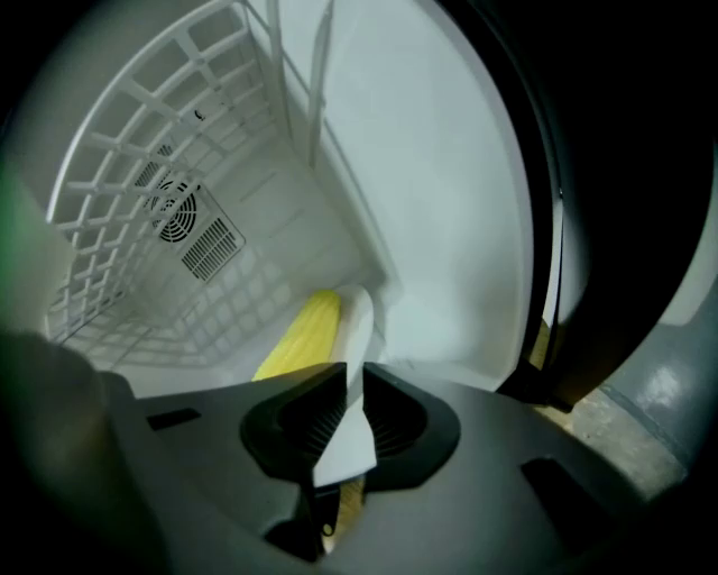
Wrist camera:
The spot at pixel 435,216 appears at a camera distance of 6.4 centimetres.
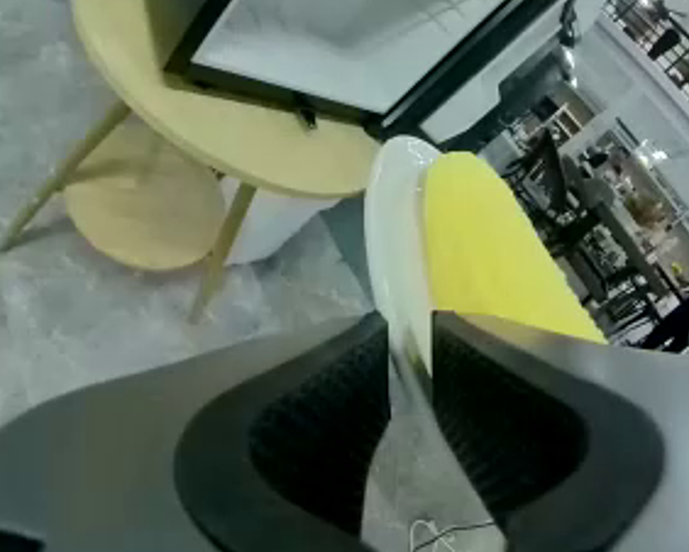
The spot at pixel 531,179 appears at a camera distance of 187.7 centimetres.
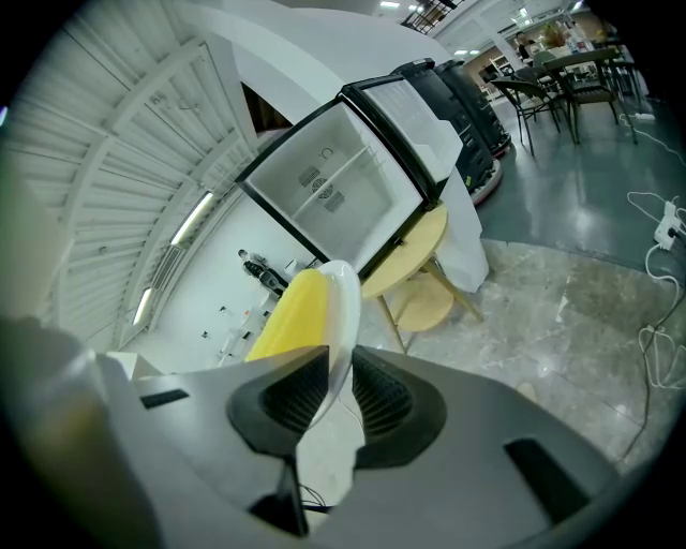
The spot at pixel 225,251 appears at a camera distance of 338.2 centimetres.
